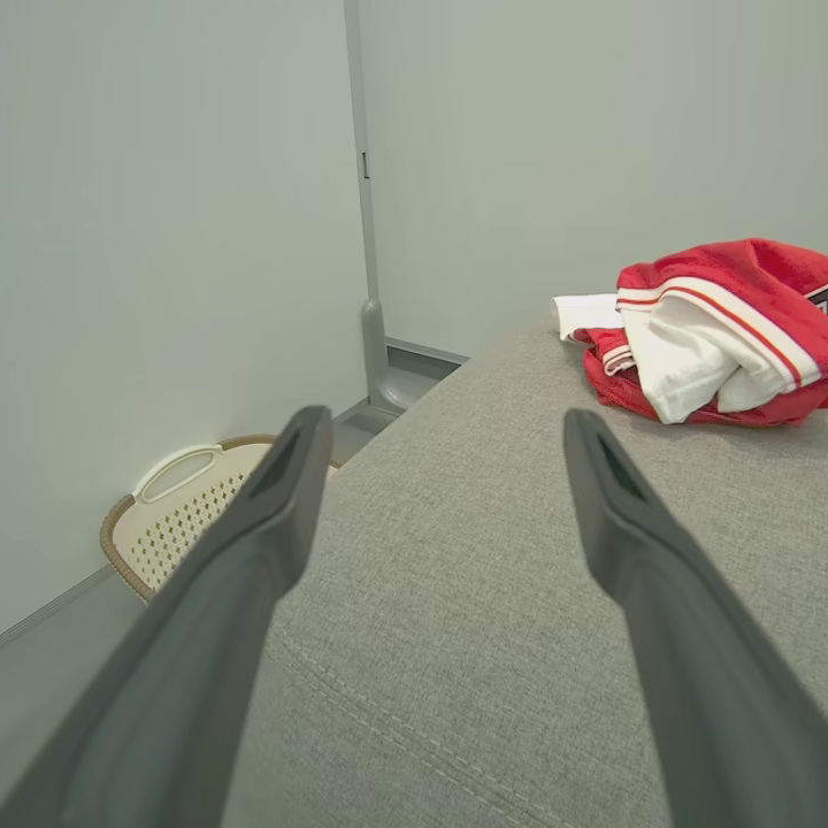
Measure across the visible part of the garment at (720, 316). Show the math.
Physical size ~ 11.3 cm
Endpoints: (716, 243), (728, 421)
Size in the image = sqrt((728 - 716)**2 + (421 - 243)**2) = 178 px
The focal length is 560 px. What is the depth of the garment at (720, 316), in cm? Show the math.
Depth = focal length * physical size / size in the image = 560 * 11.3 / 178 = 35.6 cm
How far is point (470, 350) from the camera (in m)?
1.060
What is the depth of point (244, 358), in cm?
70.1
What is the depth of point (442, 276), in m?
1.023
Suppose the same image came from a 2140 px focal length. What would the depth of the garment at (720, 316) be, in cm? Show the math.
Depth = focal length * physical size / size in the image = 2140 * 11.3 / 178 = 135.9 cm
